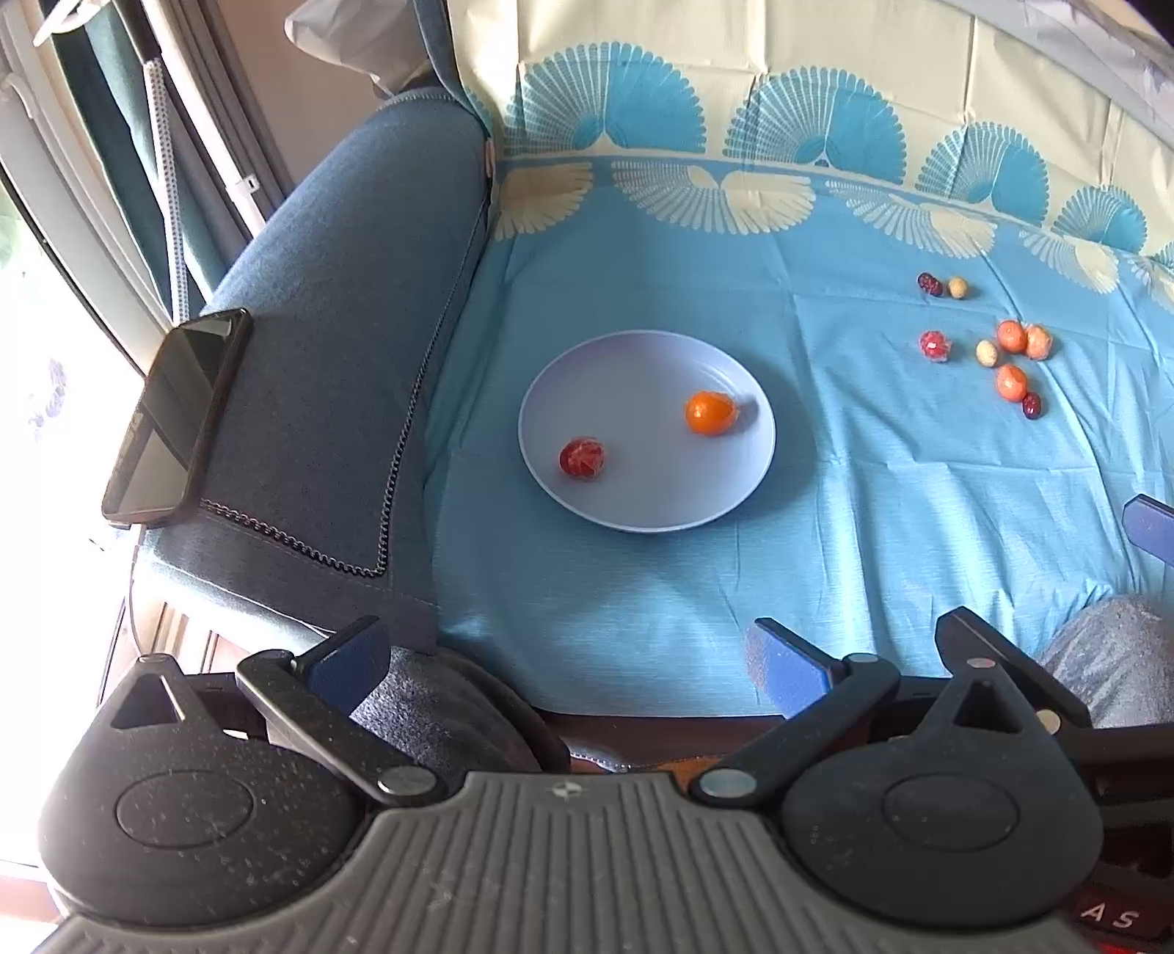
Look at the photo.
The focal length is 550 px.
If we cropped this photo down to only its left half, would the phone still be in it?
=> yes
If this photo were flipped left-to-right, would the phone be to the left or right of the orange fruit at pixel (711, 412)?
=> right
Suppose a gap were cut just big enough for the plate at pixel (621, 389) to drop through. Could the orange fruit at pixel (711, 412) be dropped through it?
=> yes
